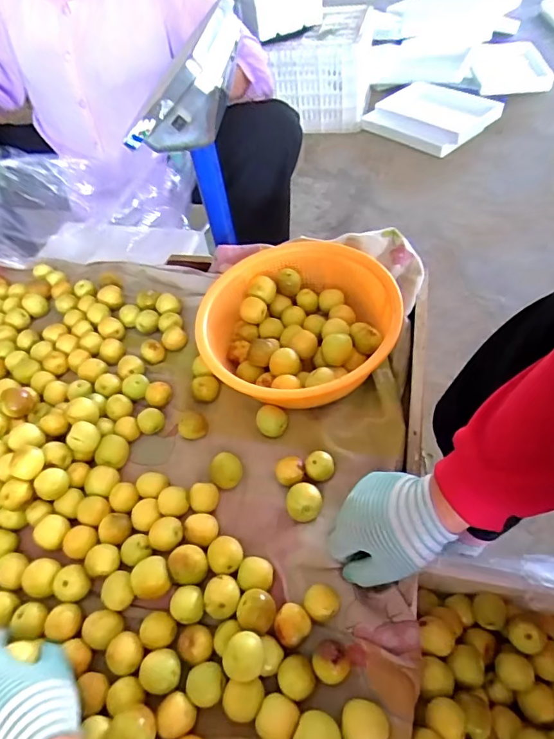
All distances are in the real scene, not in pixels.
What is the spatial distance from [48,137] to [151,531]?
90.2 cm

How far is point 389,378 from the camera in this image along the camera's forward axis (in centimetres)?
63.9

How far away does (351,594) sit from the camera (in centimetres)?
48.2

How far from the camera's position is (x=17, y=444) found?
576mm

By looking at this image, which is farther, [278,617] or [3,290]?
[3,290]

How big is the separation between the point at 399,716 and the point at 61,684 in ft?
0.96

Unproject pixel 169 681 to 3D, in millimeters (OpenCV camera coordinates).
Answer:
(-100, 289, 434)

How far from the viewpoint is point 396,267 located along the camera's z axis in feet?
2.26

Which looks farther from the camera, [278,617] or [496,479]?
[278,617]

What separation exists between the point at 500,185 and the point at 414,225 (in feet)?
0.93

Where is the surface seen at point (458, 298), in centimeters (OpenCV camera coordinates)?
(46.3, -18.1, 119.3)

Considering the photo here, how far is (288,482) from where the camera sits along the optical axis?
1.808ft

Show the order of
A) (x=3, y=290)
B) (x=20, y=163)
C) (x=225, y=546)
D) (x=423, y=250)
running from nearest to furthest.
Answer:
(x=225, y=546) → (x=3, y=290) → (x=20, y=163) → (x=423, y=250)

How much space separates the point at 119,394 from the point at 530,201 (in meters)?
1.39

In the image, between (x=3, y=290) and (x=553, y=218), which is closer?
(x=3, y=290)

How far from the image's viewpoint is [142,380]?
2.150 feet

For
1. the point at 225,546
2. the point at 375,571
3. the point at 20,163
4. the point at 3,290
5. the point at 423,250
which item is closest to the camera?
the point at 375,571

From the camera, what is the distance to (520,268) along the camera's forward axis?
1287 millimetres

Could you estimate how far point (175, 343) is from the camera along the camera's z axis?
707 mm

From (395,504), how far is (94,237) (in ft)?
2.79

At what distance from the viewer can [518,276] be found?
1.27 metres

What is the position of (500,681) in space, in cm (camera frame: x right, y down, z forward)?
(23.6, 32.9, 49.4)

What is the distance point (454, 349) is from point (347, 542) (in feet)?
2.37
